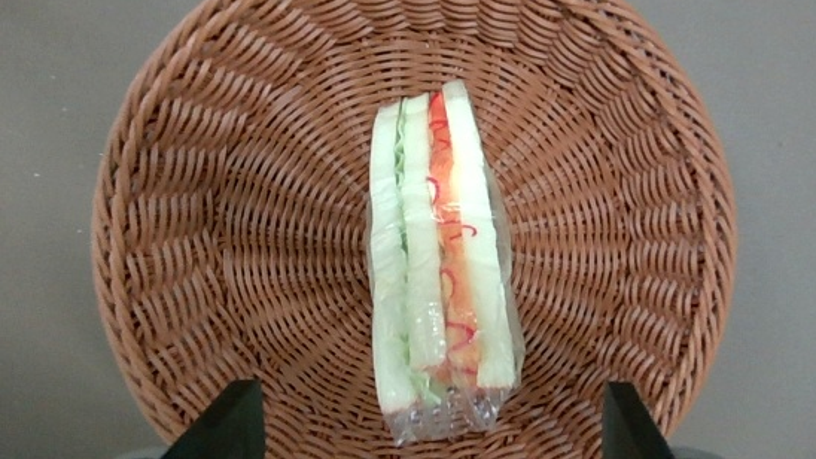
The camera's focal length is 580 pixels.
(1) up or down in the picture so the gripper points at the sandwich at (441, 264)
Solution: up
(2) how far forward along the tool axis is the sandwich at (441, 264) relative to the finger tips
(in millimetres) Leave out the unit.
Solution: 51
